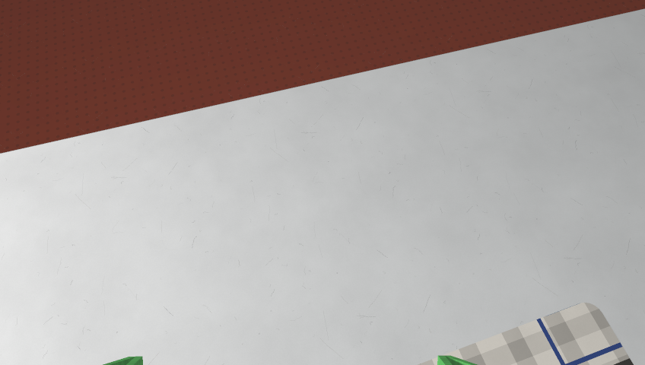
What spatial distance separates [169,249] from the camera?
0.391 meters

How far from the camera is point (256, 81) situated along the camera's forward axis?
64.82 inches

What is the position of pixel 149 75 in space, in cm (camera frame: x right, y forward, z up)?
(-58.6, 166.5, 36.2)

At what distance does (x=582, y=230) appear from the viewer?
39.4cm

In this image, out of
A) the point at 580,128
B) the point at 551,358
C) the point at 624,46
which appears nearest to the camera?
the point at 551,358

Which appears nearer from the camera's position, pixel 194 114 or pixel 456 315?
pixel 456 315

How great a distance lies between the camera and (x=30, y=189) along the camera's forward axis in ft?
1.370

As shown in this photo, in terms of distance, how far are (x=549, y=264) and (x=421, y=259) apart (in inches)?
3.88

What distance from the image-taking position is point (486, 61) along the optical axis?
475 mm

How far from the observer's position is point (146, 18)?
178.7cm

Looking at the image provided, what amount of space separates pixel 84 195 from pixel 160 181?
0.211 ft

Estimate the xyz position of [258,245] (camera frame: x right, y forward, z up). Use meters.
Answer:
(-0.051, 0.391, -0.051)

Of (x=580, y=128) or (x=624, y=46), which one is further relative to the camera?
(x=624, y=46)

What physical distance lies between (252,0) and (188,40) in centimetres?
28.9

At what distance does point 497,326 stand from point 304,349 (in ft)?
0.467

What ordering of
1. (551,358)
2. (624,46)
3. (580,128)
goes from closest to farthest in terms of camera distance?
(551,358) < (580,128) < (624,46)

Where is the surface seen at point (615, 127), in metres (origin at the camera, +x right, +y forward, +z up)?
(0.262, 0.439, 0.049)

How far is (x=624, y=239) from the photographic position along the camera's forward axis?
1.279ft

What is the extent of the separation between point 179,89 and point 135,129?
4.129 ft

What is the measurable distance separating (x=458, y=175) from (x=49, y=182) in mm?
349

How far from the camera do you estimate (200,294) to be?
0.374m

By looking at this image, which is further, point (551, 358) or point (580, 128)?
point (580, 128)

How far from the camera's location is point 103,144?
0.437m
